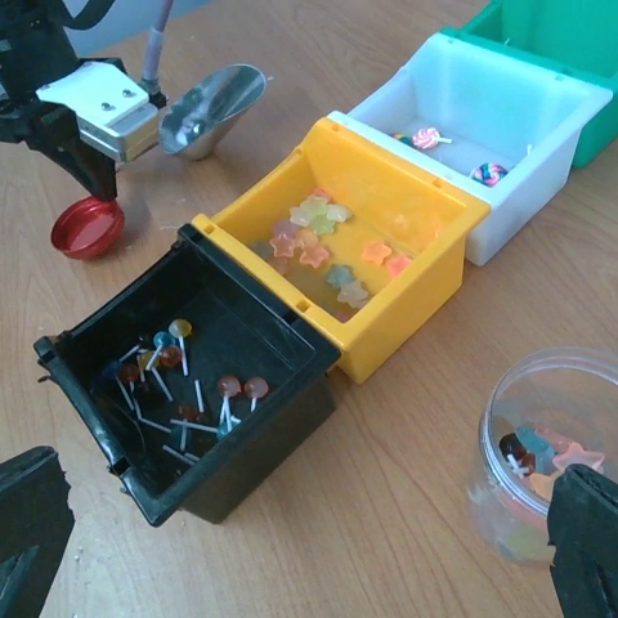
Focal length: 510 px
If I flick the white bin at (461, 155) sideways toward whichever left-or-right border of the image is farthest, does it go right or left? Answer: Left
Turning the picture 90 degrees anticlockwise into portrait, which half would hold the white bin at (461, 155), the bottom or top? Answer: Top
